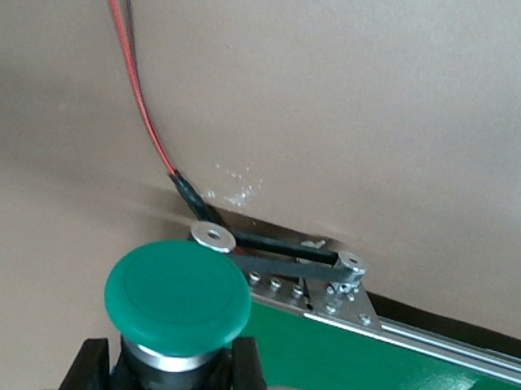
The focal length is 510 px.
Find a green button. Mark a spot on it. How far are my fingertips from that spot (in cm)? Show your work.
Where the fingertips would meet: pixel (170, 366), depth ≈ 16.4 cm
Green button: pixel (176, 294), depth ≈ 13.4 cm
Forward = object depth − fingertip depth = 13.4 − 16.4 = -3.0 cm
Right of the fingertips ≈ 0.3 cm
Down from the fingertips ≈ -3.1 cm
Straight-line distance = √(forward² + right² + down²) = √((-3.0)² + 0.3² + (-3.1)²) = 4.3 cm
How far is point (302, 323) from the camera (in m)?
0.310
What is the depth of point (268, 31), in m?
0.306
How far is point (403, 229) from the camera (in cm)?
36.0
